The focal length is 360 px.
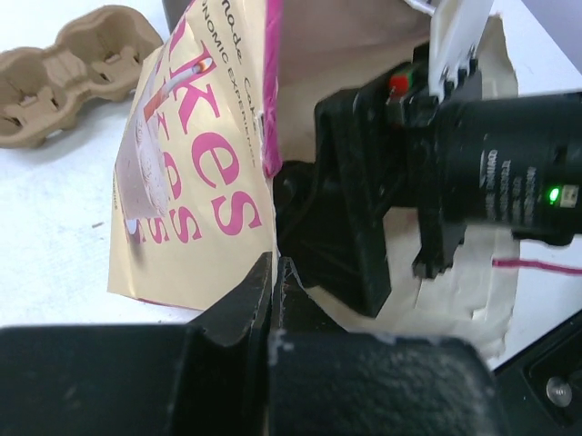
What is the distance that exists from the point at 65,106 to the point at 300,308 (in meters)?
0.401

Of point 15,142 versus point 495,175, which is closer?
point 495,175

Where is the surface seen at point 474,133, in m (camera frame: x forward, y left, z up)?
(0.143, -0.075, 0.036)

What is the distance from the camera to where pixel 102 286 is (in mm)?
376

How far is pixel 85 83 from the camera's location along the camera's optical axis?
15.29 inches

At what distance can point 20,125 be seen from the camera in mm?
407

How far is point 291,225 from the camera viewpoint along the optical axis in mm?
192

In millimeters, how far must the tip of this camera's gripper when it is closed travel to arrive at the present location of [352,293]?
46

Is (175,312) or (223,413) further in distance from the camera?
(175,312)

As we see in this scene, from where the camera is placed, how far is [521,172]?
133 millimetres

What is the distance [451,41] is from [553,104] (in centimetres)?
4.5

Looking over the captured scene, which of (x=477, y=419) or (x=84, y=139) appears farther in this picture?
(x=84, y=139)

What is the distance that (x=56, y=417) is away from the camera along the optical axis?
29 millimetres

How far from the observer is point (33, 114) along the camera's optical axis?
407 millimetres

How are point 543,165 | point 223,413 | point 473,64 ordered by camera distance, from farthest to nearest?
point 473,64 → point 543,165 → point 223,413

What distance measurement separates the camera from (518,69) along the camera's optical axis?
53.0 centimetres

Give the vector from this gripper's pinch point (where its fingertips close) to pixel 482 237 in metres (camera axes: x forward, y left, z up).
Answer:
(0.095, -0.138, 0.006)

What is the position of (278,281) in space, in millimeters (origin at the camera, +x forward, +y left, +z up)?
(111, 3, -18)

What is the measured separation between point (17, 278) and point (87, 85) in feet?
0.714

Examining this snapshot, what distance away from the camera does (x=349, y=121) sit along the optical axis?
123 millimetres

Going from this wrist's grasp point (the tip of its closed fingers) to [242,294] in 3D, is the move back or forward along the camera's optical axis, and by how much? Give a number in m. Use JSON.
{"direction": "back", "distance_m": 0.051}

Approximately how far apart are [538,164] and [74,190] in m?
0.432

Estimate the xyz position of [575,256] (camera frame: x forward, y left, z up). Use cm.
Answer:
(45.2, -36.6, -4.4)

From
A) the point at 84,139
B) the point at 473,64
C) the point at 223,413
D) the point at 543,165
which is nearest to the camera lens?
the point at 223,413

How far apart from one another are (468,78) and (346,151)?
7.6 centimetres

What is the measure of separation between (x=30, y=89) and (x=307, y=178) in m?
0.377

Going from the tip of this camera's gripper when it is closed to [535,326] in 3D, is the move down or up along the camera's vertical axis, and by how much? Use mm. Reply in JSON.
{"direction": "down", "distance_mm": 107}
